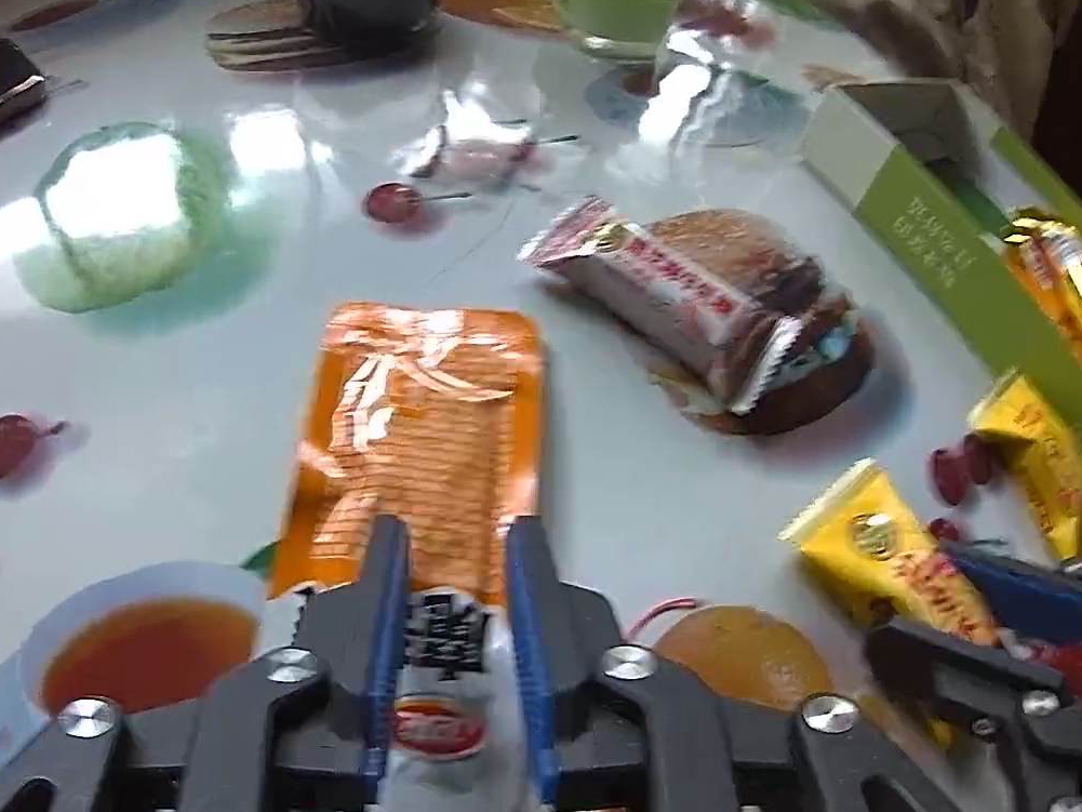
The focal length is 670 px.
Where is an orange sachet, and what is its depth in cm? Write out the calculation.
Location: (422, 425)
Opposite edges: (300, 448), (538, 463)
Size in the image = √((538 − 300)² + (463 − 448)²) = 238 px
True size ≈ 5.3 cm
Distance = focal length × true size ÷ size in the image = 670 × 5.3 ÷ 238 = 14.9 cm
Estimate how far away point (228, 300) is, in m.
0.171
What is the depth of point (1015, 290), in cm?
16.9
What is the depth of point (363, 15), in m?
0.251
